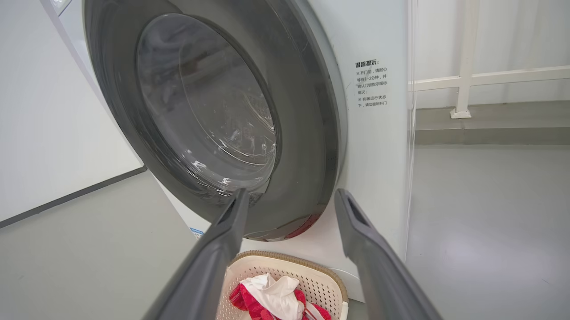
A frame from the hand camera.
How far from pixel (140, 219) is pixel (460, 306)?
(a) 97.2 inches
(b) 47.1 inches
(b)
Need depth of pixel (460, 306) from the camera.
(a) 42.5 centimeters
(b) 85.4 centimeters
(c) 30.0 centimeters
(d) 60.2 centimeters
(a)
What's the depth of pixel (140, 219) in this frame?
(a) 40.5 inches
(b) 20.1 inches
(a)
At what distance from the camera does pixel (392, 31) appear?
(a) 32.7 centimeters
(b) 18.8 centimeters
(b)
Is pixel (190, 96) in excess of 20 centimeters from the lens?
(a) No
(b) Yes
(b)
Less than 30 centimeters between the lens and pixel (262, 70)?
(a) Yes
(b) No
(a)
